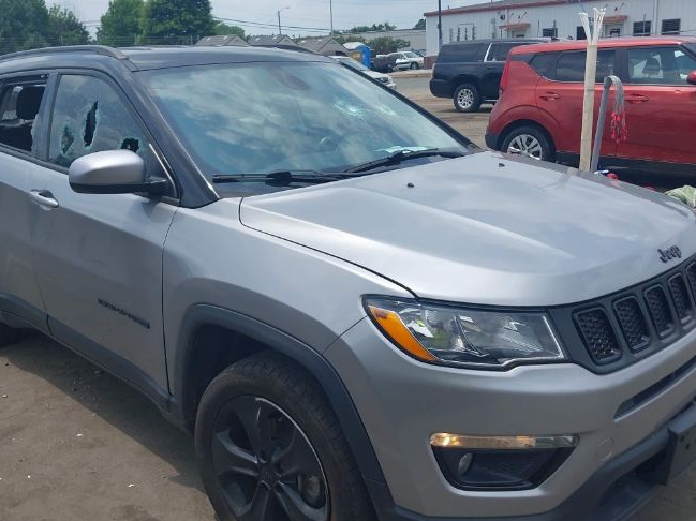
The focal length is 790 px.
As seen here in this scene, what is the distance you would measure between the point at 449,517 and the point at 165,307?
4.27 feet

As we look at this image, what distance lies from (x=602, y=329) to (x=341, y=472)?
0.87 metres

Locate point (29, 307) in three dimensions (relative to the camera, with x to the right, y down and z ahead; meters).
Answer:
(-1.62, 0.24, 3.96)

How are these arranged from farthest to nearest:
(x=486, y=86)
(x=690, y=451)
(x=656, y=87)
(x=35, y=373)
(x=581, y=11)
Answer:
(x=486, y=86) > (x=656, y=87) > (x=581, y=11) > (x=35, y=373) > (x=690, y=451)

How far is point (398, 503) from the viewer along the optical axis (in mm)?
2313

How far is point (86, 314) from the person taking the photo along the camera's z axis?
11.4 feet

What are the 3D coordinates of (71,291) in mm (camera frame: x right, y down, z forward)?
(-1252, 139, 3527)

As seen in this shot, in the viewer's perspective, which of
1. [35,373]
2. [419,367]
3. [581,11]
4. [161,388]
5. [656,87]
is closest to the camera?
[419,367]

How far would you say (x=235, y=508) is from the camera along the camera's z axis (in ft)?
9.49

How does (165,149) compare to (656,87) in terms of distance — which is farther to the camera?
(656,87)

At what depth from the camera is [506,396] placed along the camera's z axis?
2.15 metres

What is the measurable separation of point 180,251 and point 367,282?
0.86m

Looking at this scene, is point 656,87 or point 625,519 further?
point 656,87

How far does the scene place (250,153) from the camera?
315cm

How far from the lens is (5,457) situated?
3.66m

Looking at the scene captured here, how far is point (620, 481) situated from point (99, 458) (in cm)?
231

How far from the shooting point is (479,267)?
2296mm

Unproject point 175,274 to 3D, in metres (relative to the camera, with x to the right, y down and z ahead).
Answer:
(-0.63, 0.05, 2.87)

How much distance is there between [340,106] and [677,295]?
5.71ft

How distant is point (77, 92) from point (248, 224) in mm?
1503

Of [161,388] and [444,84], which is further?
[444,84]

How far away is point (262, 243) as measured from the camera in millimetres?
2601

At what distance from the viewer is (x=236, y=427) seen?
9.24ft
